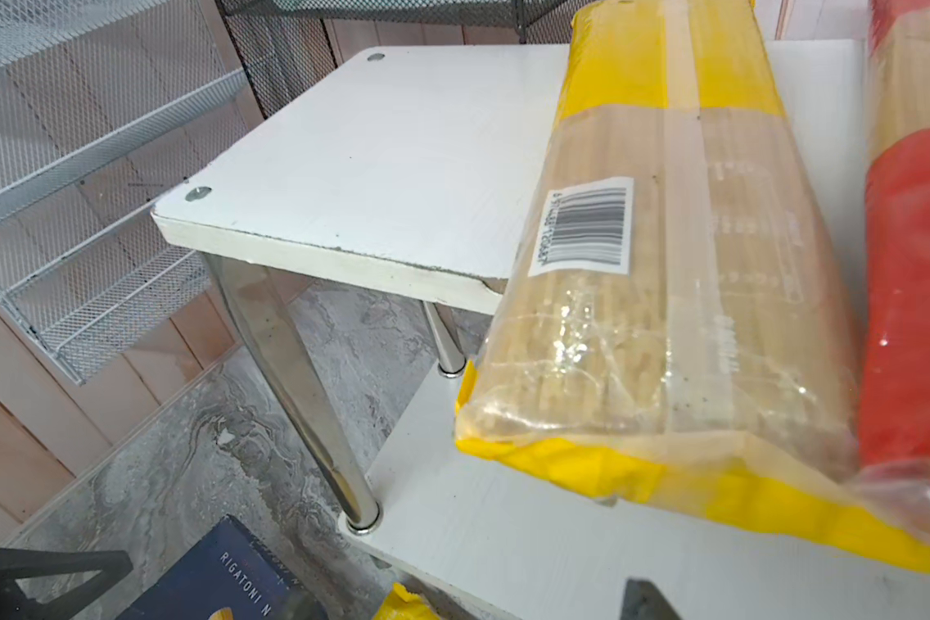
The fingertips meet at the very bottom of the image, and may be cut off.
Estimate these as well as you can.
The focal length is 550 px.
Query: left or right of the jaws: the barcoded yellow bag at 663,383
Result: right
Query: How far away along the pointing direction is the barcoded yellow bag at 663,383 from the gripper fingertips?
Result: ~1.1 inches
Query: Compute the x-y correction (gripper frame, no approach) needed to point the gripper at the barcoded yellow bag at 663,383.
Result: right by 1.7 inches, then up by 1.0 inches
